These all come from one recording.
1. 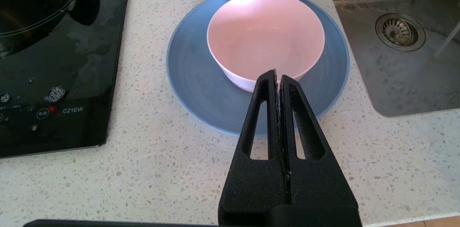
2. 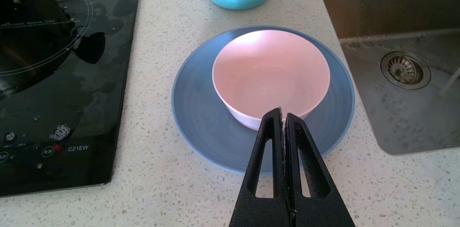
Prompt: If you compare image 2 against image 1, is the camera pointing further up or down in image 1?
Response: down

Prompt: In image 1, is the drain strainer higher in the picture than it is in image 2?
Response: yes

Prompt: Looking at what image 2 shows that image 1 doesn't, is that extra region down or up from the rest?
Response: up

